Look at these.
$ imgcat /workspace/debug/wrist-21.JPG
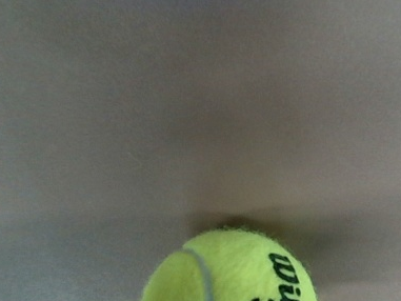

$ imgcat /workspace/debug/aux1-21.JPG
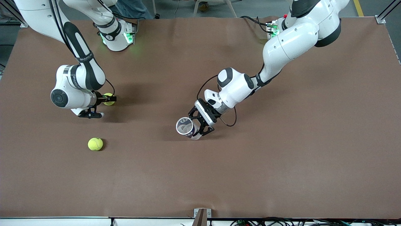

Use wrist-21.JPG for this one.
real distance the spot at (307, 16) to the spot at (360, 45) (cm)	2.0
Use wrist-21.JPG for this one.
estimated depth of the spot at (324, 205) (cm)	15.6
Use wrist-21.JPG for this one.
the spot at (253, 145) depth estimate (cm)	14.9
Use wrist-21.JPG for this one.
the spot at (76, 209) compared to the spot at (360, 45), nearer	spot at (360, 45)
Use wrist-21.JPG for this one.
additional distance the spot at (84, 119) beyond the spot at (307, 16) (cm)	2.8
